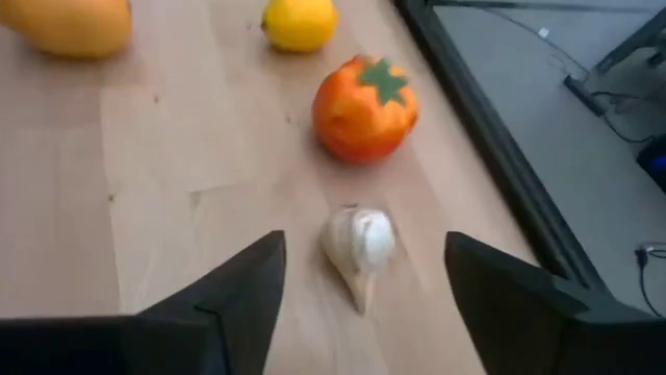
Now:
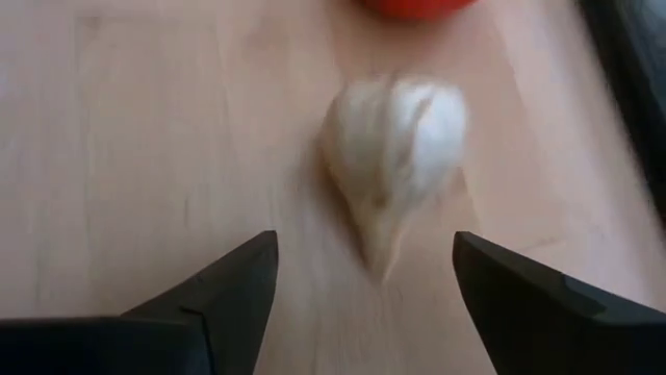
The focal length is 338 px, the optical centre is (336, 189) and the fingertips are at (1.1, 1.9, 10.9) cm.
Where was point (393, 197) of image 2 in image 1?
[361, 268]
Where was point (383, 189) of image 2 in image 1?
[355, 265]
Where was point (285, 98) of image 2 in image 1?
[298, 219]
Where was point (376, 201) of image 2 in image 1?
[354, 270]
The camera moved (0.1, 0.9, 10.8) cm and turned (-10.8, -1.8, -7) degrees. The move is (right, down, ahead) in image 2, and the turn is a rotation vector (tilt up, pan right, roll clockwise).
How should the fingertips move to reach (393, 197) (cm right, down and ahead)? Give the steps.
Match in image 1: (361, 268)
Lens distortion: small
Corrected for the turn = (361, 268) rotated by (10.8, 1.8, 7) degrees = (365, 206)
Shift in x = 365 - 393 = -28 px
Pixels from centre = 365 - 336 = 29 px
Depth = (focal length × move right - pixels from centre × move ahead) / shift = (338 × 0.1 - 29 × 10.8) / (-28) = (33.8 - 313.2) / (-28) = -279.4 / (-28) = 10.0 cm
Right of the camera = (x - centre x) × depth / focal length = (393 - 336) × 10.0 / 338 = 1.7 cm
Down from the camera = (y - centre y) × depth / focal length = (197 - 189) × 10.0 / 338 = 0.2 cm
From the fingertips = (right, down, depth) - fingertips = (1.7, 0.2, 10.0) - (1.1, 1.9, 10.9) = (0.6, -1.7, -0.9) cm
Between the fingers? no
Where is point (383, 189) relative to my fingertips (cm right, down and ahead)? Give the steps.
Match in image 1: (355, 265)
Lens distortion: small
Corrected for the turn = (355, 265) rotated by (10.8, 1.8, 7) degrees = (360, 203)
Shift in x = 360 - 383 = -23 px
Pixels from centre = 360 - 336 = 24 px
Depth = (focal length × move right - pixels from centre × move ahead) / shift = (338 × 0.1 - 24 × 10.8) / (-23) = (33.8 - 259.2) / (-23) = -225.4 / (-23) = 9.8 cm
Right of the camera = (x - centre x) × depth / focal length = (383 - 336) × 9.8 / 338 = 1.4 cm
Down from the camera = (y - centre y) × depth / focal length = (189 - 189) × 9.8 / 338 = 0.0 cm
From the fingertips = (right, down, depth) - fingertips = (1.4, 0.0, 9.8) - (1.1, 1.9, 10.9) = (0.3, -1.9, -1.1) cm
Between the fingers? no
